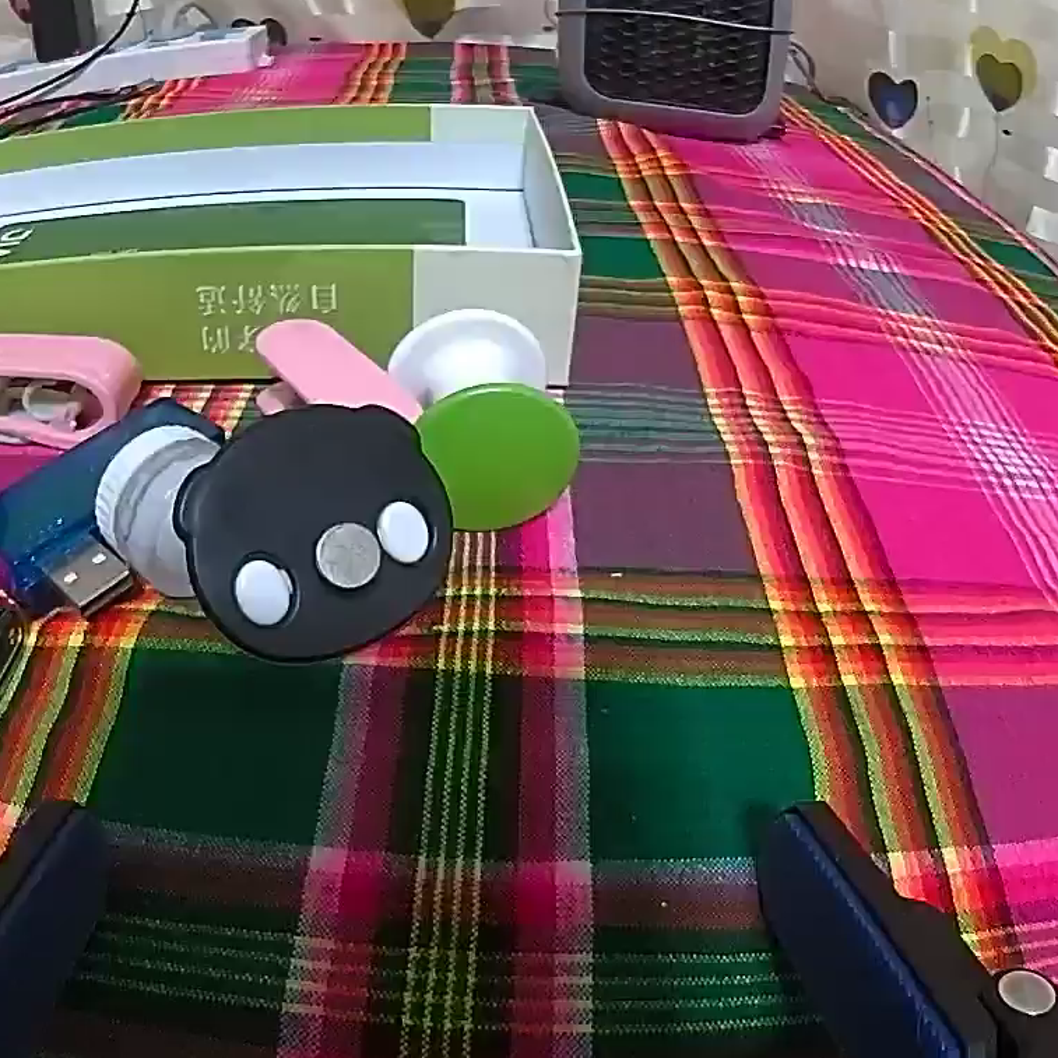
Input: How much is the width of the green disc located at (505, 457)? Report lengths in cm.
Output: That'd be about 2.4 centimeters.
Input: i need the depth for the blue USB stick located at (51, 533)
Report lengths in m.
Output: 0.144 meters from the camera.
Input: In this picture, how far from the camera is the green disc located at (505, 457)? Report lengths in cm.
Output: Maybe 15.3 centimeters.
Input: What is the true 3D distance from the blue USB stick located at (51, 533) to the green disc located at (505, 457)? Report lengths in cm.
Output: Best guess: 8.3 centimeters.
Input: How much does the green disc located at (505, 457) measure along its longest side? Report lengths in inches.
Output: I make the green disc located at (505, 457) about 1.7 inches.
